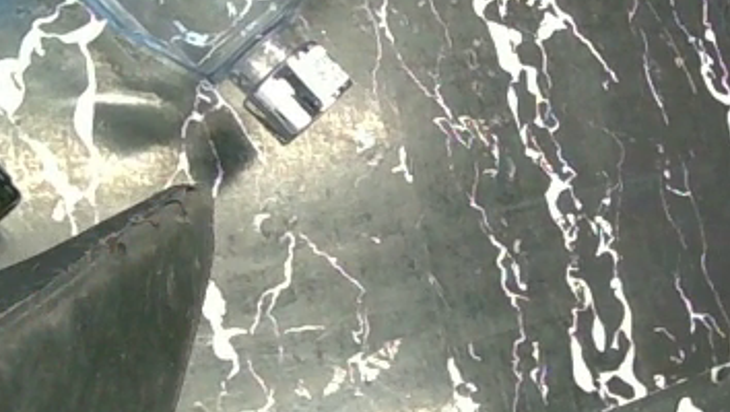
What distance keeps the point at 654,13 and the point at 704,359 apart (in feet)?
0.617

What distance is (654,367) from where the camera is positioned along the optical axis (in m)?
0.439

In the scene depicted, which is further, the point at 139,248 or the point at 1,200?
the point at 1,200

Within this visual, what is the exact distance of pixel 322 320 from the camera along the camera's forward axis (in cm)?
37.7

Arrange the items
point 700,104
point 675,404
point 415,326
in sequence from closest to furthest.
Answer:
point 415,326 → point 675,404 → point 700,104

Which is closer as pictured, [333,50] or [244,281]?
[244,281]

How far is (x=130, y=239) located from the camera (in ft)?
0.412

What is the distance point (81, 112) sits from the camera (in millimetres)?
352

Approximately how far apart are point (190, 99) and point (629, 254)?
0.226m

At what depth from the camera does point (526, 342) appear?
0.413 metres

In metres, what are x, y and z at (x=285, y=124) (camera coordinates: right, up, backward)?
(-0.026, 0.028, -0.313)

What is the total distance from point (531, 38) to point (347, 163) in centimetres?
12.1

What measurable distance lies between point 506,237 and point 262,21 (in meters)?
0.173

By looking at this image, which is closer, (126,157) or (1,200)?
(1,200)

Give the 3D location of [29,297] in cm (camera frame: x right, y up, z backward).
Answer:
(-3.6, -1.0, -10.3)

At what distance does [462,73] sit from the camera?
0.419 metres

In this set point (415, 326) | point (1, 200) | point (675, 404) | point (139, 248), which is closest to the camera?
point (139, 248)

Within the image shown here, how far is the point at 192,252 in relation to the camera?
0.149m

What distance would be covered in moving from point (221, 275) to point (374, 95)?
10.3cm

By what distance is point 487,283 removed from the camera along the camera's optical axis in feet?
1.342

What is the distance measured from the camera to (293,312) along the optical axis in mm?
373

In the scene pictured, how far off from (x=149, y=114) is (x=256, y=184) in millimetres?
50

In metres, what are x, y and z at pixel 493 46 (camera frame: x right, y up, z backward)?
(0.063, 0.078, -0.429)
